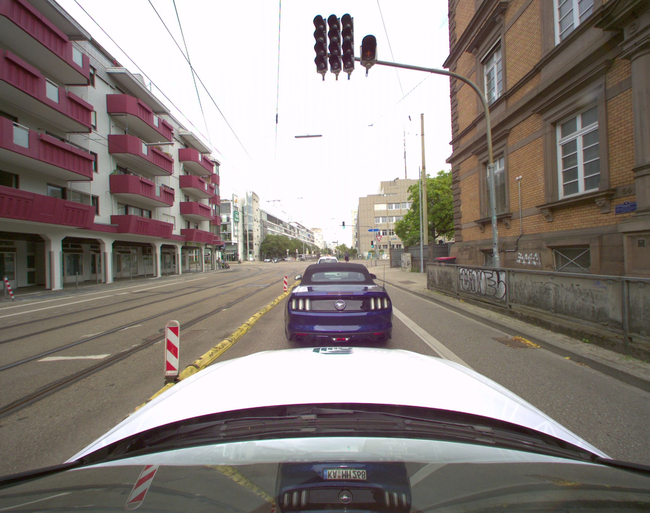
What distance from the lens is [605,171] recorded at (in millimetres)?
5869

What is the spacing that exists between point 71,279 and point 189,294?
14501 millimetres

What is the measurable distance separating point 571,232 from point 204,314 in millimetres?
10250

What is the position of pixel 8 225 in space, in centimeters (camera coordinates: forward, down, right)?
(1136, -136, -1498)

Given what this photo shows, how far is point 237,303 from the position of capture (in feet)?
26.7

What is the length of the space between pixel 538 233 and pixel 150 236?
80.2 ft

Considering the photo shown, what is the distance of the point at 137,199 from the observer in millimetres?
18635

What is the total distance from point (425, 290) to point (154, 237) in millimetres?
21271

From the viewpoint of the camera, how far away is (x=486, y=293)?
6160 millimetres

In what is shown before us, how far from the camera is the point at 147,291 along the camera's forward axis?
12.6 meters

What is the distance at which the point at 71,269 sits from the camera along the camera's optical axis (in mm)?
17802

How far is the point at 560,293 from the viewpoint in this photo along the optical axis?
13.8ft

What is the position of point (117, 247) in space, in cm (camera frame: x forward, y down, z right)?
(2218, -71, -1937)

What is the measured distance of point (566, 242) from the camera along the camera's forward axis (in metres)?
6.60

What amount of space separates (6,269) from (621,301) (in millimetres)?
25153

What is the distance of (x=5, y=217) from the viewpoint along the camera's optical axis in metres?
10.3

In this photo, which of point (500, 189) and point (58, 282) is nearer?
point (500, 189)

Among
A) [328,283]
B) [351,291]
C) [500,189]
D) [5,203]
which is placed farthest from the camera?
[5,203]

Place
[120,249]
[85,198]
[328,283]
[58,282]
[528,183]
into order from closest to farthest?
[328,283] < [528,183] < [58,282] < [85,198] < [120,249]

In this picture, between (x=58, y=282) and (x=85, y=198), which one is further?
(x=85, y=198)

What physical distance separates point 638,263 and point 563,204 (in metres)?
2.49

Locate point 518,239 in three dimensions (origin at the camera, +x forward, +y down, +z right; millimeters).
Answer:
(8322, -525, 6476)

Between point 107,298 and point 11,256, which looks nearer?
point 107,298
